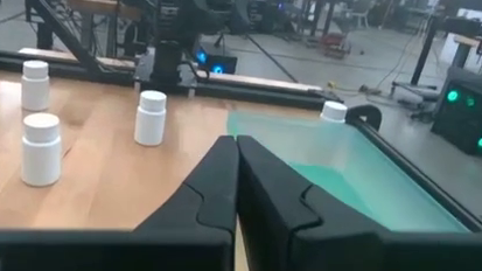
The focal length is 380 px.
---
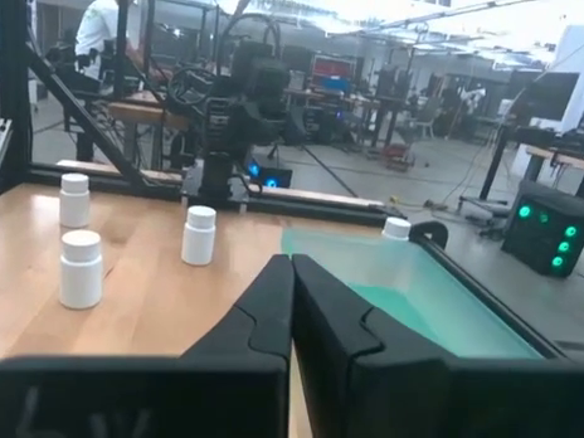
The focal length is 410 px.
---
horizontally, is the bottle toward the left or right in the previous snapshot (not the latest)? left
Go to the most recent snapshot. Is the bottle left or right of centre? left
